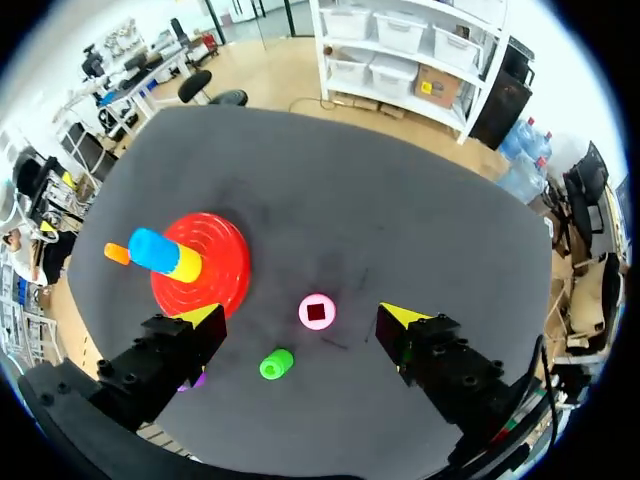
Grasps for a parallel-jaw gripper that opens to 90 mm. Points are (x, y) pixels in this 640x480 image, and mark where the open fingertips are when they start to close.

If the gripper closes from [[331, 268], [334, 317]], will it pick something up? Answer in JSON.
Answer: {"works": false, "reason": "finger_hits_object"}

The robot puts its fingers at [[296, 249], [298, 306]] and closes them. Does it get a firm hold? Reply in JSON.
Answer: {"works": false, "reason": "finger_hits_object"}

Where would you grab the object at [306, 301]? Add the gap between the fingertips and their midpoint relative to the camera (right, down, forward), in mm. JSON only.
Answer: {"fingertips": [[314, 287], [322, 335]], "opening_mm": 56, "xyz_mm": [12, 88, 224]}

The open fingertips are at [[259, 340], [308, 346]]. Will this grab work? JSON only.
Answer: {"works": false, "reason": "slips"}

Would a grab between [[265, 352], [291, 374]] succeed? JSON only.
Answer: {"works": true}

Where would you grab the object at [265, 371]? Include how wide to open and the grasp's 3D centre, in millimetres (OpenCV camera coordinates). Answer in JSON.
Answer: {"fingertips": [[264, 348], [294, 376]], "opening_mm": 48, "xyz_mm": [-32, 147, 206]}

